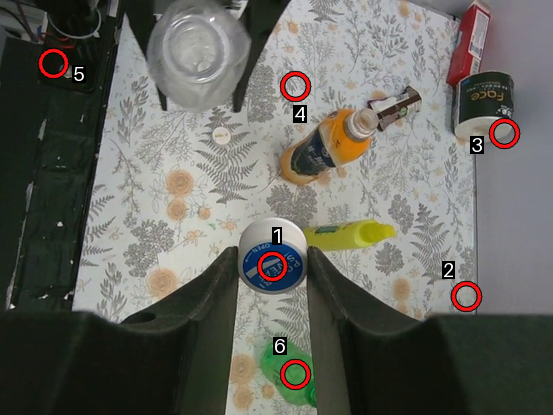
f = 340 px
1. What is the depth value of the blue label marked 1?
5.3 inches
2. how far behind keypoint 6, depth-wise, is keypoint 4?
7.2 inches
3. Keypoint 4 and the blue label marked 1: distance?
20.4 inches
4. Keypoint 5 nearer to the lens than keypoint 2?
Yes
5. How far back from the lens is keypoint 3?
26.1 inches
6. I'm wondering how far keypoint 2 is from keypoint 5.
31.7 inches
